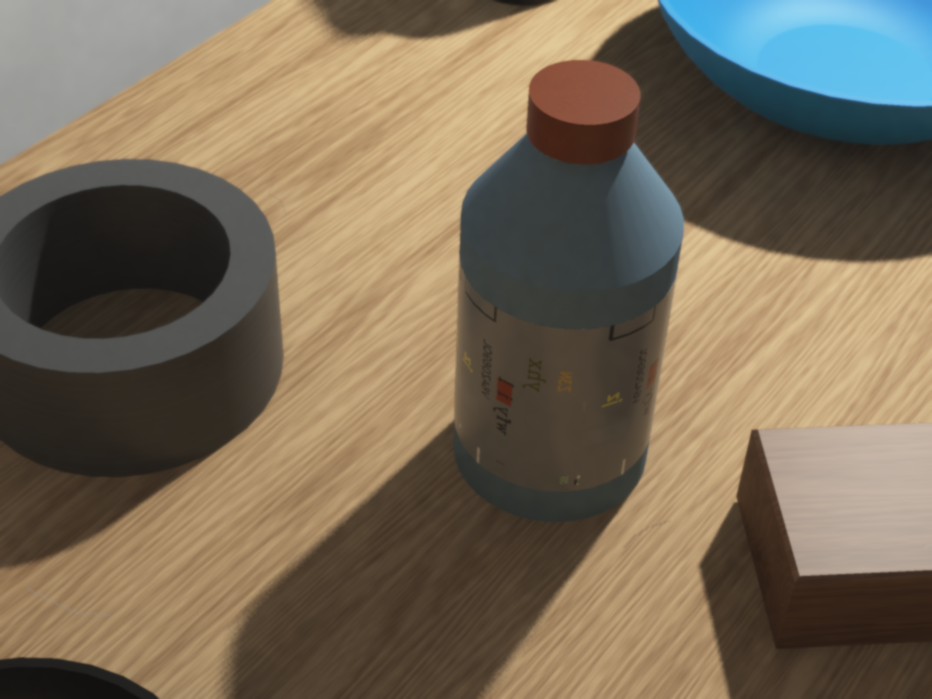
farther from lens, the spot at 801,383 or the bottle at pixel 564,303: the spot at 801,383
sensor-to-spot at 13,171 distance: 24 inches
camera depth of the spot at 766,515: 18 inches
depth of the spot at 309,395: 21 inches
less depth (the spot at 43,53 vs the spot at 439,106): the spot at 439,106
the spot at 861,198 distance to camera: 24 inches
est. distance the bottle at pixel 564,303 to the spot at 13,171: 11 inches
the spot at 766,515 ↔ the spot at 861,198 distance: 8 inches
